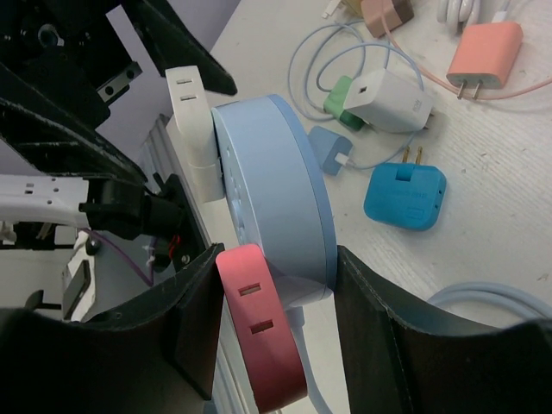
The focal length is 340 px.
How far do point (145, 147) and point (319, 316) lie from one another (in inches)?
23.27

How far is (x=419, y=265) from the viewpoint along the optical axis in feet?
0.936

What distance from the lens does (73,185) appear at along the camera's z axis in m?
0.449

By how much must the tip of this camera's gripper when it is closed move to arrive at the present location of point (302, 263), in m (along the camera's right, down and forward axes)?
(0.008, 0.000, -0.028)

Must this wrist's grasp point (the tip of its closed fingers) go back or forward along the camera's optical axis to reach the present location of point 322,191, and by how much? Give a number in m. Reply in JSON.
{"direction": "back", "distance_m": 0.031}

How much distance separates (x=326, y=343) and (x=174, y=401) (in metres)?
0.277

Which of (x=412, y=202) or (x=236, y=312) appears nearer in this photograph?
(x=236, y=312)

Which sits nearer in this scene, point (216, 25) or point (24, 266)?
point (216, 25)

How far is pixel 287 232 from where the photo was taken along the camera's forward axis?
11.7 cm

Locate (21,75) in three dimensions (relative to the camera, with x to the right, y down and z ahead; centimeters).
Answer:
(-14.5, -7.6, 18.6)

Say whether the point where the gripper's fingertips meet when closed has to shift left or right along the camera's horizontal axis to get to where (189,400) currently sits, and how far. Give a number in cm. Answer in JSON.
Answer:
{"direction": "left", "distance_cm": 2.2}

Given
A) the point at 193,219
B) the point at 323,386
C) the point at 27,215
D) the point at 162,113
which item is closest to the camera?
the point at 323,386

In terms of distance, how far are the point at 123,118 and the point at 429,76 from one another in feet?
2.038

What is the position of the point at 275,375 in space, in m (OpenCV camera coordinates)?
(-0.002, 0.048, 0.099)

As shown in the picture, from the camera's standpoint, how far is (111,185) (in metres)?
0.466

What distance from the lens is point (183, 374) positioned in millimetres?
78

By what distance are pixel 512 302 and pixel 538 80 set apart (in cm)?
16.8

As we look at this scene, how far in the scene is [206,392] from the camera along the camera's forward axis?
10.2 cm

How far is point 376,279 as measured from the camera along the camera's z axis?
102mm

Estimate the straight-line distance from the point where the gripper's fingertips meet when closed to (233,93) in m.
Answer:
0.115

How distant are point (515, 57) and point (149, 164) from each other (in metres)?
0.647

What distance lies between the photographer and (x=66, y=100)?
0.207m

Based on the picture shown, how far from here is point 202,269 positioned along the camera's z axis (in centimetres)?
11.0

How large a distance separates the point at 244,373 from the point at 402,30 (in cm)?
41.6

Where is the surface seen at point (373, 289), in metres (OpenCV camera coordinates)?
(0.025, 0.021, 0.093)

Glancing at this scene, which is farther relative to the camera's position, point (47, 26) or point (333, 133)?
point (333, 133)

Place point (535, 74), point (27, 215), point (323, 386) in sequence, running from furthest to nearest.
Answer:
point (27, 215)
point (323, 386)
point (535, 74)
